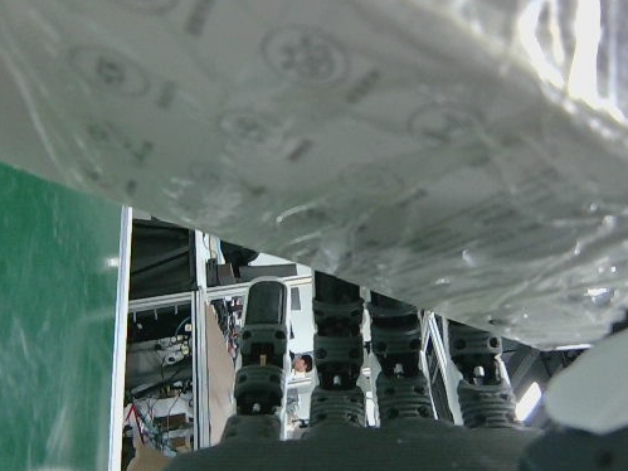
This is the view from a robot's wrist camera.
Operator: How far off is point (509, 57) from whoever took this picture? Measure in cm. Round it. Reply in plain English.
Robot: Point (509, 57) sits 9 cm from the camera.
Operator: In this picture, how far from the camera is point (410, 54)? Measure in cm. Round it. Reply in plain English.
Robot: From the lens, point (410, 54) is about 9 cm away.
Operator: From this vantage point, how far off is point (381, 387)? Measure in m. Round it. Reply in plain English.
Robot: Point (381, 387) has a depth from the camera of 0.20 m.
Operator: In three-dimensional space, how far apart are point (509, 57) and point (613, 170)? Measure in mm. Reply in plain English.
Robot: Point (509, 57) and point (613, 170) are 33 mm apart.
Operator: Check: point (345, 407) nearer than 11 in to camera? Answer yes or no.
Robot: Yes.
